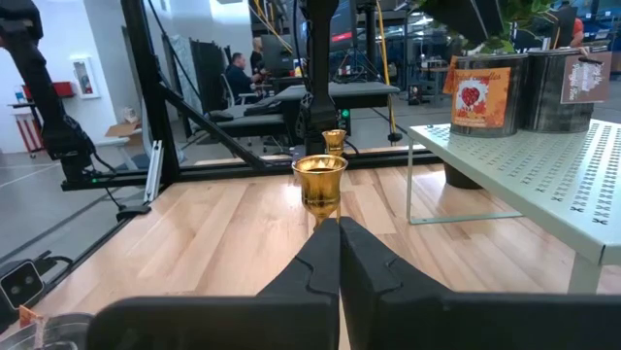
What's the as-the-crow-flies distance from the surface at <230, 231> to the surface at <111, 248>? They're about 7 inches apart.
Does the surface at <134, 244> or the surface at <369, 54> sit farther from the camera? The surface at <369, 54> is deeper.
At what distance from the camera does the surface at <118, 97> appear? Approximately 188 inches.
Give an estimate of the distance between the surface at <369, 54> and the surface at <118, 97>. Roughly 182 inches in a straight line.
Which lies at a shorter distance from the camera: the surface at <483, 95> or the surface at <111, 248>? The surface at <483, 95> is closest.
